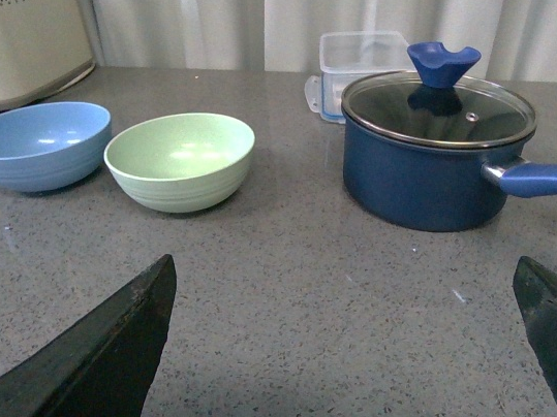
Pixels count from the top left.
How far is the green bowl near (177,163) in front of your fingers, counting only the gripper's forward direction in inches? 11.9 inches
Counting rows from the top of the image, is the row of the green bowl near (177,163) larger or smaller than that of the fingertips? smaller
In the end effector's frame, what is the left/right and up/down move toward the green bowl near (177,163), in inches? left: 5.5 inches, then down: 5.4 inches
